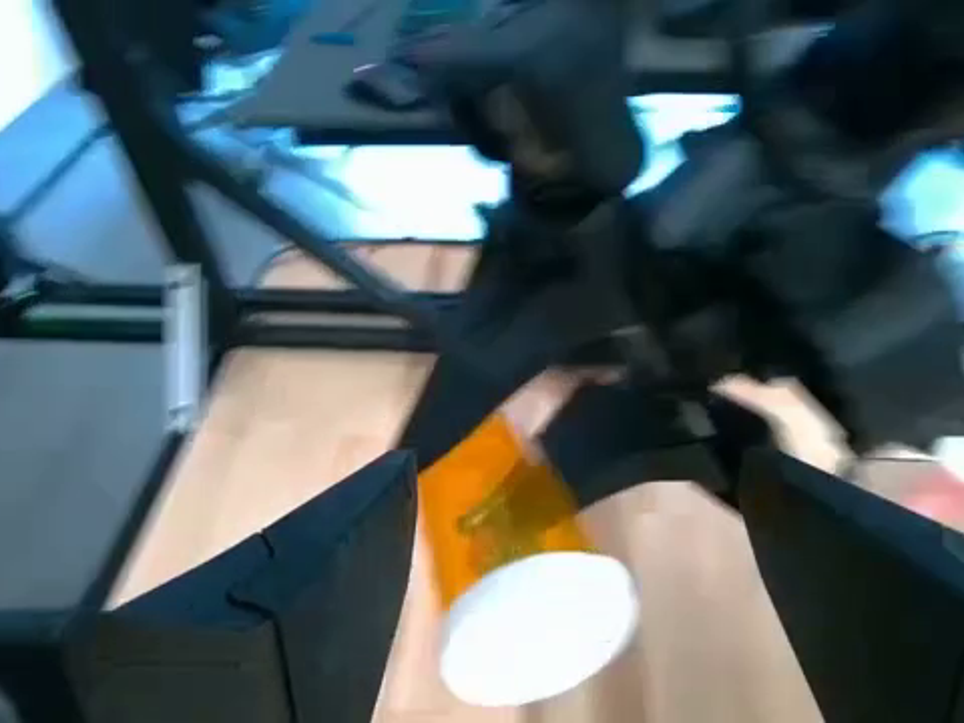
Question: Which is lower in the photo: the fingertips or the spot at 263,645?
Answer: the spot at 263,645

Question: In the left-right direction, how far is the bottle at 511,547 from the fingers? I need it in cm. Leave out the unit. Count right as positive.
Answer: -1.4

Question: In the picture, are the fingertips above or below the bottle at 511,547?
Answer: above

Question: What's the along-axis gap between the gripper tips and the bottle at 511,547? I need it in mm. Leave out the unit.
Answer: 32

